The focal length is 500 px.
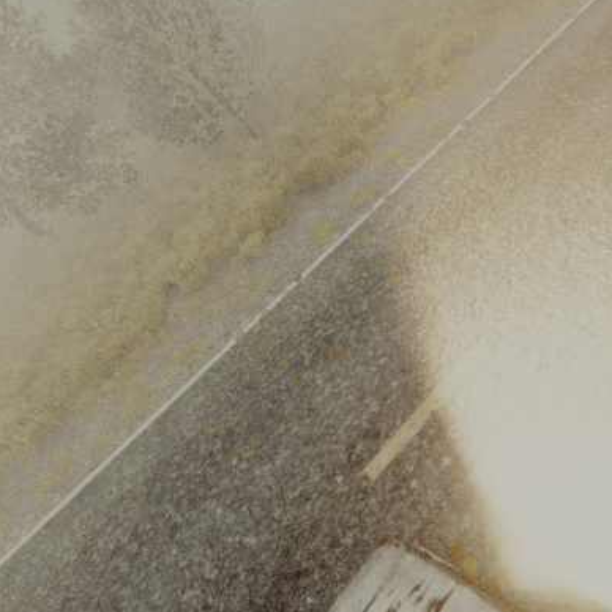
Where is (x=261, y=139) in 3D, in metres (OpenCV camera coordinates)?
(-1.08, -4.36, 13.54)

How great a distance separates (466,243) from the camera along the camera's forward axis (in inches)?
227

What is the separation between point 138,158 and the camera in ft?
70.4

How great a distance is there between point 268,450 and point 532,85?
6.82m

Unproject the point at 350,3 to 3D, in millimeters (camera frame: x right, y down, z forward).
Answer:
(1962, -12404, 20725)

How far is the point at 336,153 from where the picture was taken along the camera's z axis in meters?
10.3

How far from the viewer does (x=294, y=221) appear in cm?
960

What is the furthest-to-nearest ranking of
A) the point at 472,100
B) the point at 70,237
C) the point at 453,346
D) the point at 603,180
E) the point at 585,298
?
1. the point at 70,237
2. the point at 472,100
3. the point at 603,180
4. the point at 453,346
5. the point at 585,298

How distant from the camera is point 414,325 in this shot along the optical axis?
5.32 metres

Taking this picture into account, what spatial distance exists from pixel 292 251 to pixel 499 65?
5482 millimetres

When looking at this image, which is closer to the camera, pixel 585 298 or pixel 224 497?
pixel 585 298

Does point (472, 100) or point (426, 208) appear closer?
point (426, 208)

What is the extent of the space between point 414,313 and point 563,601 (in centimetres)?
312

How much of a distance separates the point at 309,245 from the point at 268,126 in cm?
589

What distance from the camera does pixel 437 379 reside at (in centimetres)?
461

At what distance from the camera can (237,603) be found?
13.9 feet

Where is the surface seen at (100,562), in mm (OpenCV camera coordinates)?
(-2120, 2707, 5676)

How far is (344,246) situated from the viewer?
24.7 feet

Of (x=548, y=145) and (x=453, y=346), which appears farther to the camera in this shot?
(x=548, y=145)

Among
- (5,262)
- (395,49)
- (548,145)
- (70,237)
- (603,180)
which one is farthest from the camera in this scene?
(5,262)

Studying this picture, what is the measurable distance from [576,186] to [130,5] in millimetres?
12799

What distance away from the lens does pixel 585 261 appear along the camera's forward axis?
4524 millimetres

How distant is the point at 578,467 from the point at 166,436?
4980 millimetres
